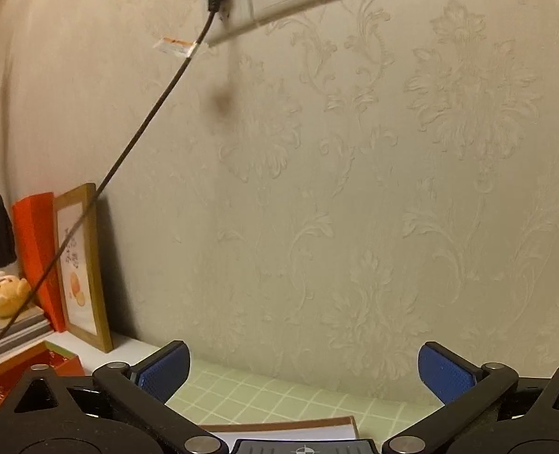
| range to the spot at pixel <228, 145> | 456 millimetres |
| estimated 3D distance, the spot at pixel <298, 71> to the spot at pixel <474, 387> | 383 millimetres |
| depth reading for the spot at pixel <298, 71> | 381 millimetres |
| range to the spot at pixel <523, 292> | 288 millimetres |
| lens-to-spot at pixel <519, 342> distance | 295 millimetres |
